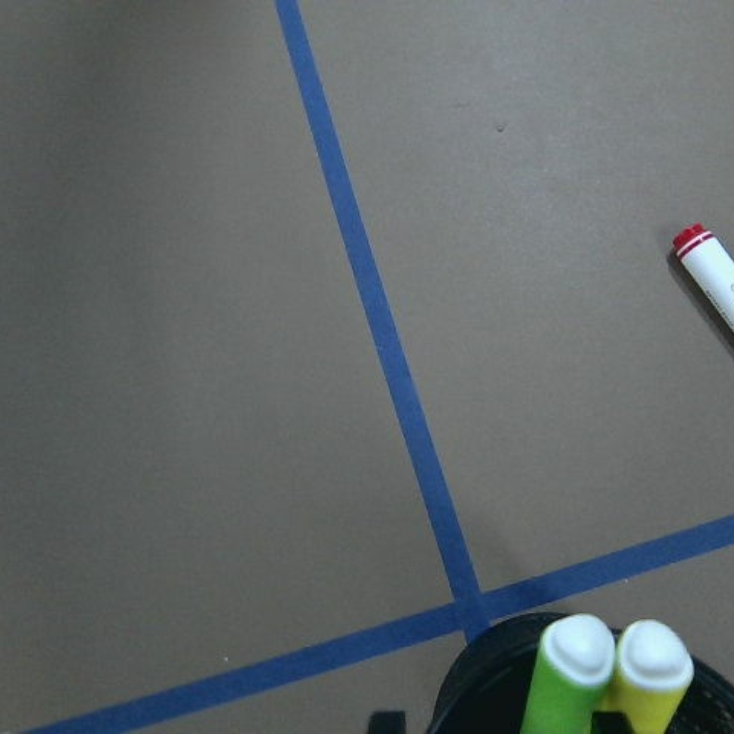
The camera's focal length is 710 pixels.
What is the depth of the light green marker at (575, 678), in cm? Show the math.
True span ≈ 1.6 cm
Endpoints: (534, 669), (608, 685)
Span in pixels = √((608 − 534)² + (685 − 669)²) = 76 px
Depth = focal length × true span ÷ span in pixels = 710 × 1.6 ÷ 76 = 14.9 cm
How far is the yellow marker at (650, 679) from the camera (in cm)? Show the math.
True span ≈ 1.6 cm
Endpoints: (616, 662), (683, 695)
Span in pixels = √((683 − 616)² + (695 − 662)²) = 75 px
Depth = focal length × true span ÷ span in pixels = 710 × 1.6 ÷ 75 = 15.1 cm
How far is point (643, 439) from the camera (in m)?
0.269
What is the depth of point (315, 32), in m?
0.321
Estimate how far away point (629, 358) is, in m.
0.277
